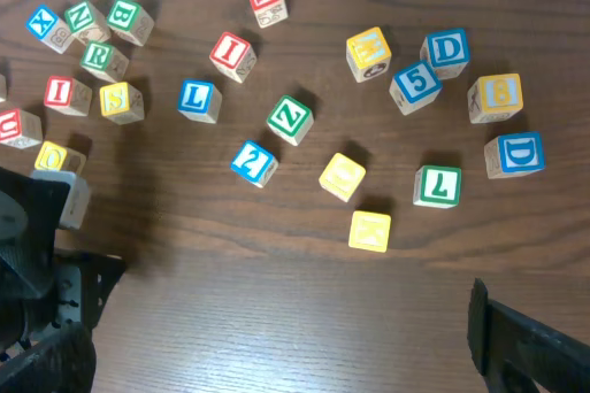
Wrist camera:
**the yellow cube near (368, 233) how wide
Measure in cm. Number only.**
3.0

**What is the distance between the camera and the green-lettered cube near (437, 189) (cm)? Number only.**
30.0

**For this image, determine the depth of the yellow cube near (368, 233). Measure in cm. Number only.**
30.7

